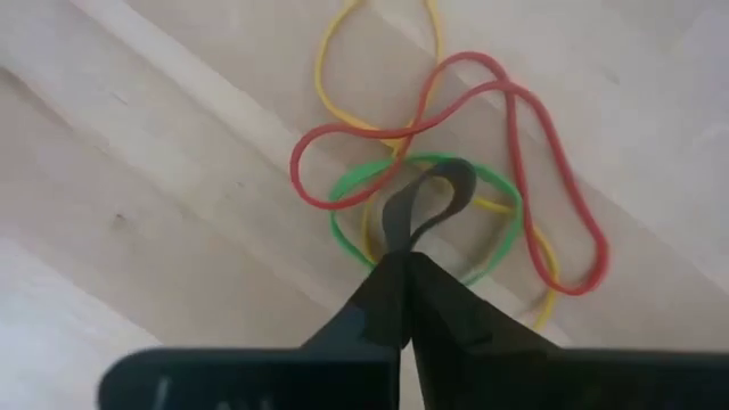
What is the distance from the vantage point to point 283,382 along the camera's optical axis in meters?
0.04

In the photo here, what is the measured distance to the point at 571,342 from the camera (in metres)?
0.14

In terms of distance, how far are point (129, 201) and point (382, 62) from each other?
101 mm

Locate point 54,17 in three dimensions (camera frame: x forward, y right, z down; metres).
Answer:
(0.120, -0.101, -0.061)

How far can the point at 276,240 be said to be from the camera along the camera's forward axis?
0.433 ft

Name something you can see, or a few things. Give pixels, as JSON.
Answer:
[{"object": "dark rubber band", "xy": [424, 199]}]

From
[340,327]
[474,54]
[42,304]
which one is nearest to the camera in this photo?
[340,327]

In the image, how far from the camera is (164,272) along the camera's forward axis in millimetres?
135

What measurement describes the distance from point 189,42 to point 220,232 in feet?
0.21

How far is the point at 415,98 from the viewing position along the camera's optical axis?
122 millimetres

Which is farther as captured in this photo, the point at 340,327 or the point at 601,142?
the point at 601,142

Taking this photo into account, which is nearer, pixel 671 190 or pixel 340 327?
pixel 340 327

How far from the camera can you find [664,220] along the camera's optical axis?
0.13m

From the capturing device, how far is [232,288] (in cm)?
13.6

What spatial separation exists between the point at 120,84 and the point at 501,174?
0.13 m

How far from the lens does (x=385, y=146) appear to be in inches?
4.94

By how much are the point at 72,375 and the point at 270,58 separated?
0.14 meters

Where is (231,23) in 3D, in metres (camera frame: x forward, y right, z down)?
(0.119, -0.042, -0.059)
